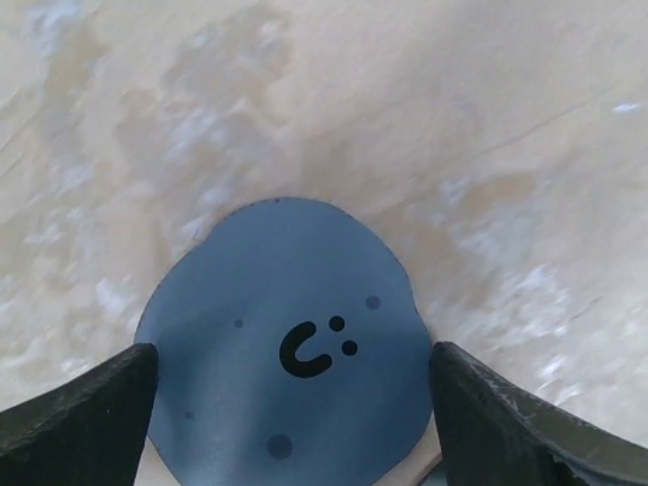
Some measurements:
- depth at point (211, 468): 14.5 cm
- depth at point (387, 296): 14.5 cm
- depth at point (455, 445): 12.0 cm
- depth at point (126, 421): 12.2 cm
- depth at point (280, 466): 14.5 cm
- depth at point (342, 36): 15.2 cm
